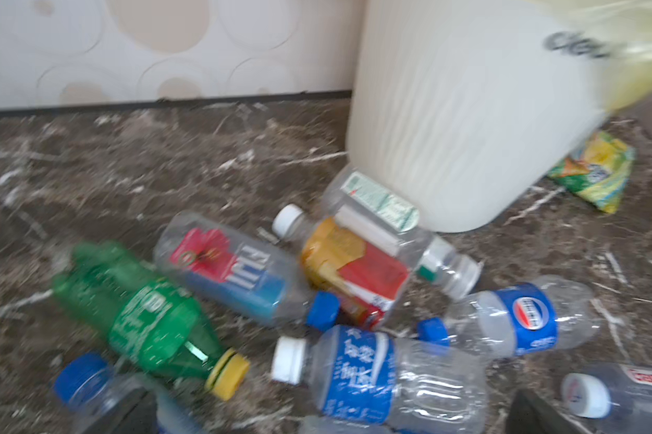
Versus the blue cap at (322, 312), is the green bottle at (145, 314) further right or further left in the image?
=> left
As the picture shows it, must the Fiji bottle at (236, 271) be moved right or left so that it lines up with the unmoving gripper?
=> right
